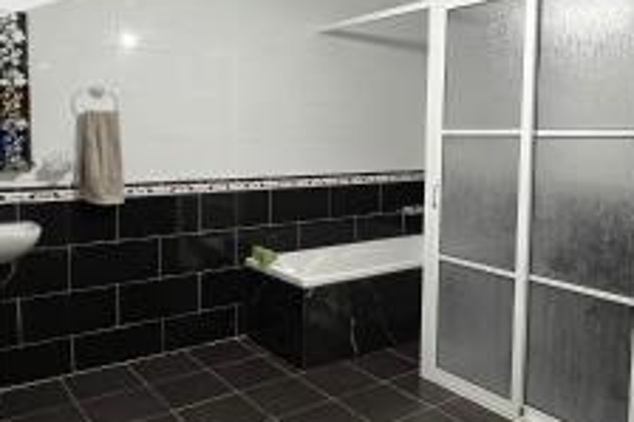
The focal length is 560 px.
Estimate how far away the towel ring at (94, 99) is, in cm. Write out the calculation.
Edges: (70, 102), (117, 99)
Actual size ~ 24.2 cm
Apparent size = sqrt((117 - 70)**2 + (102 - 99)**2) = 47 px
Depth = focal length * actual size / apparent size = 560 * 24.2 / 47 = 288.3 cm
